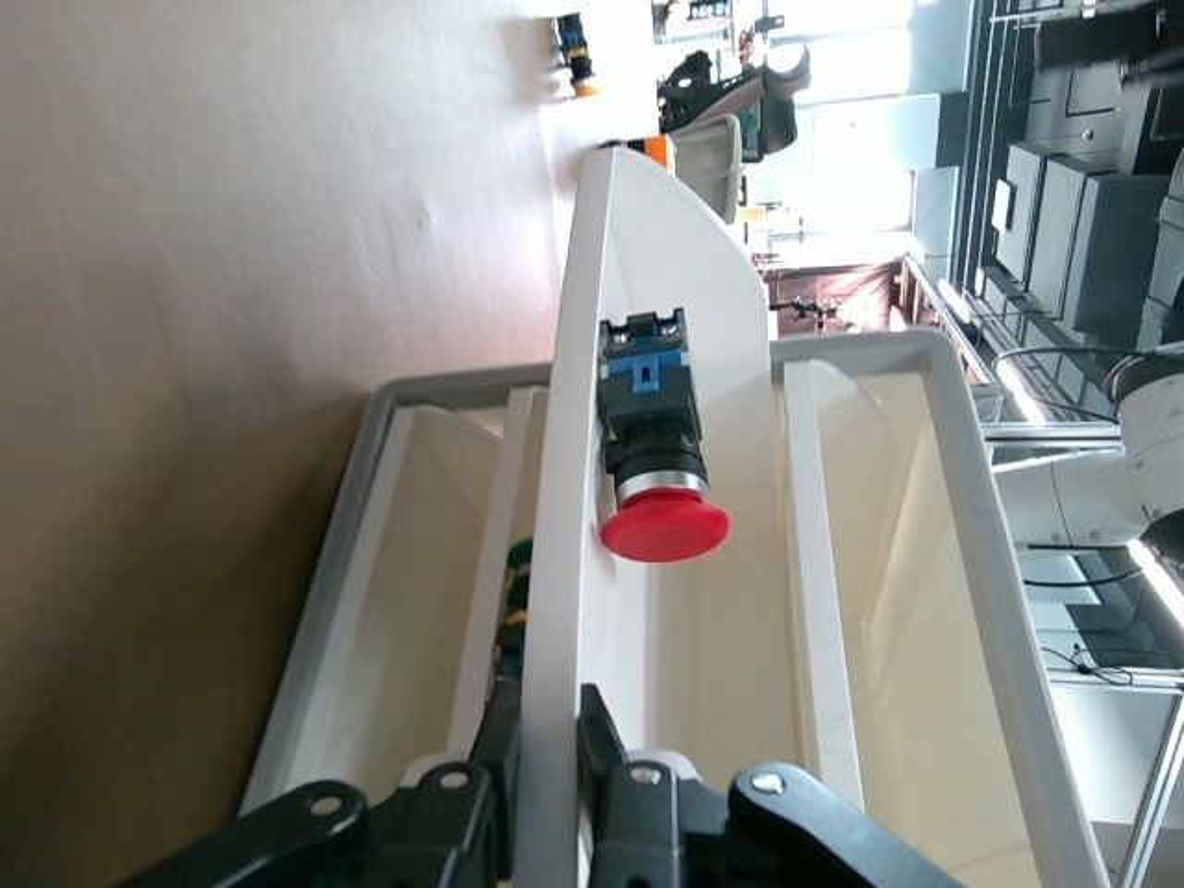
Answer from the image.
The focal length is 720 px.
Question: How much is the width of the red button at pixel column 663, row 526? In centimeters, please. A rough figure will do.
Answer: approximately 4 cm

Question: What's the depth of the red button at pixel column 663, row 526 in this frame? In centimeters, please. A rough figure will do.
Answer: approximately 22 cm

